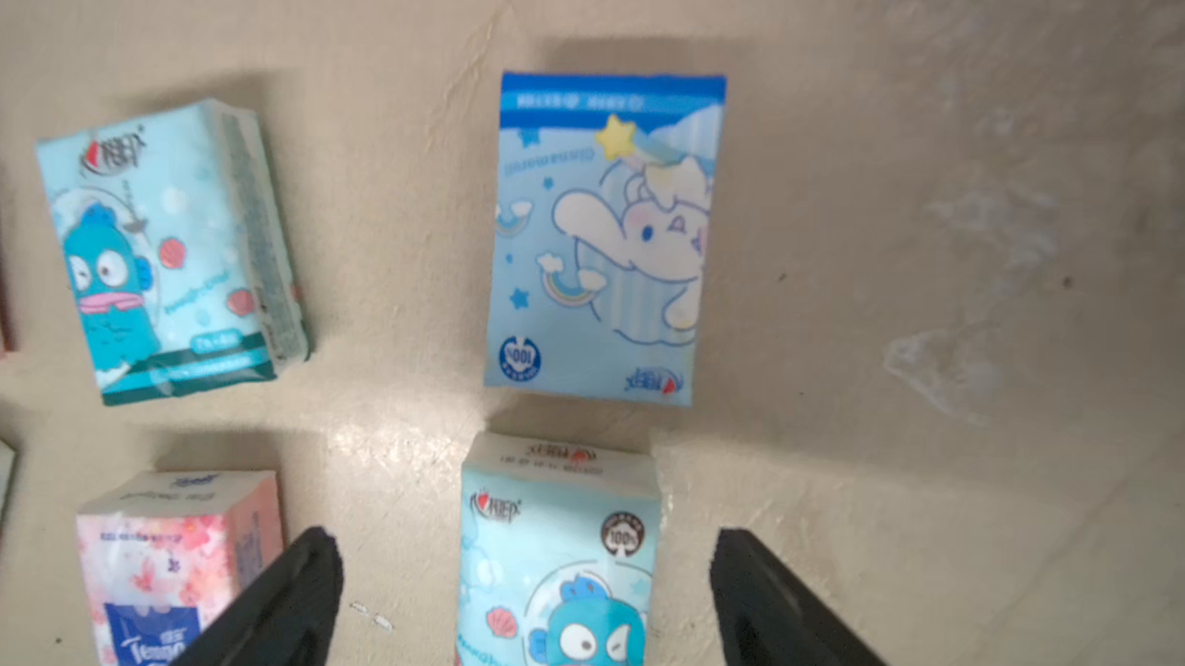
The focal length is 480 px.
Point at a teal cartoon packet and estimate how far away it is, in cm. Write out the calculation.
Position in the image: (557, 575)
Edge pixels: (459, 575), (652, 584)
Size in the image = √((652 - 459)² + (584 - 575)²) = 193 px
Physical size ≈ 5.1 cm
Depth = focal length · physical size / size in the image = 480 · 5.1 / 193 = 12.7 cm
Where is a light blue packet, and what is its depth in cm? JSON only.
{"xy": [602, 233], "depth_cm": 11.4}
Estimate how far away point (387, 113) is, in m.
0.15
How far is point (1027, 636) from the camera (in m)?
0.14
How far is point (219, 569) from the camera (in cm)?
14.0
